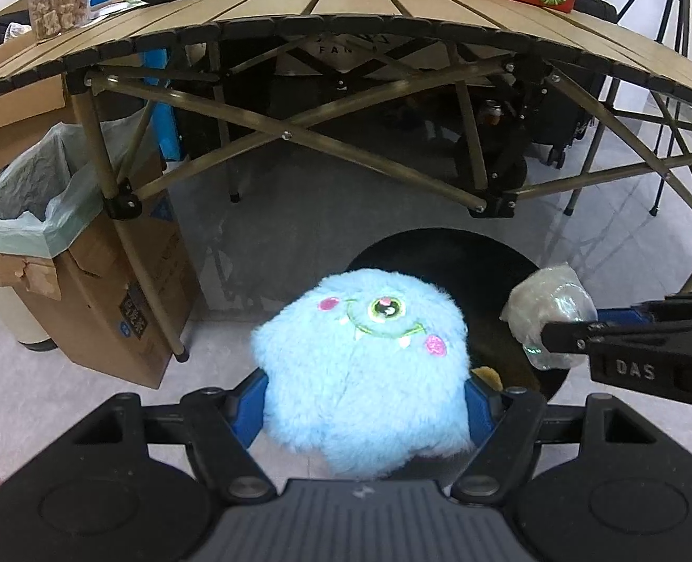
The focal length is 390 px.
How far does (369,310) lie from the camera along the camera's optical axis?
0.141 metres

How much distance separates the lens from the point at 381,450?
0.114 meters

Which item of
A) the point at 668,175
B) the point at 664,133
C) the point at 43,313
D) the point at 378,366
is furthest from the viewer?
the point at 664,133

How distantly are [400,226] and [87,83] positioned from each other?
66.6cm

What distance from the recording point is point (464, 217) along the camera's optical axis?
848mm

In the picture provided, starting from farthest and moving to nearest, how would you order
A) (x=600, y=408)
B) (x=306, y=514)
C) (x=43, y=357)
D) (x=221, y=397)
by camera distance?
(x=43, y=357), (x=221, y=397), (x=600, y=408), (x=306, y=514)

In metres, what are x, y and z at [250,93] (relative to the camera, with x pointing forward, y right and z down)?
(0.729, -0.202, -0.386)

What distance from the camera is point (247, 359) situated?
0.603 meters

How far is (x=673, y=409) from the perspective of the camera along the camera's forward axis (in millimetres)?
505

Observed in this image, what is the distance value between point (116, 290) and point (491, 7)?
0.519m

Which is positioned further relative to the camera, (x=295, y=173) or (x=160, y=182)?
(x=295, y=173)

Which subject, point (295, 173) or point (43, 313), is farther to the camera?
point (295, 173)

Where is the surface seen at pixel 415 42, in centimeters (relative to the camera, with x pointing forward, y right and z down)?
(68.8, 13.7, -48.7)

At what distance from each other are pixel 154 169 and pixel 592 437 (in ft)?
1.804

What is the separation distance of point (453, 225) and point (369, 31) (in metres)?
0.676

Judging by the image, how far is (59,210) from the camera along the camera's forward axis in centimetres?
31.5

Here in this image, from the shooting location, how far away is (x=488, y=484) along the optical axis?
0.194 ft

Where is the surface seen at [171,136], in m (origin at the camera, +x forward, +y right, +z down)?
(0.959, -0.487, -0.395)

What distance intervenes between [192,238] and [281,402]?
75.1 centimetres

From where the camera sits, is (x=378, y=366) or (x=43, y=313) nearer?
(x=378, y=366)

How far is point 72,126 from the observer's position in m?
0.471

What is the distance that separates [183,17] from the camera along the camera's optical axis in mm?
212

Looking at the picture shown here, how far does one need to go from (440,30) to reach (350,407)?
19.8cm
